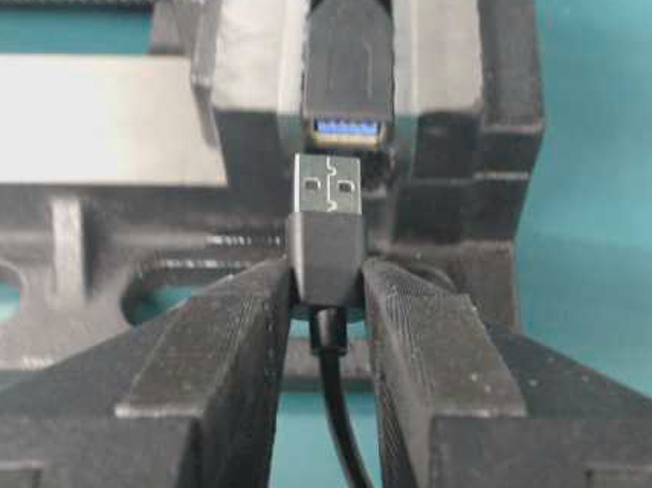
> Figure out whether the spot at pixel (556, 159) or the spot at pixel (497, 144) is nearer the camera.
The spot at pixel (497, 144).
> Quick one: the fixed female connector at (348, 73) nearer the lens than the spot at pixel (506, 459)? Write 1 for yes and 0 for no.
0
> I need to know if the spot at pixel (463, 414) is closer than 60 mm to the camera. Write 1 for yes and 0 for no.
0
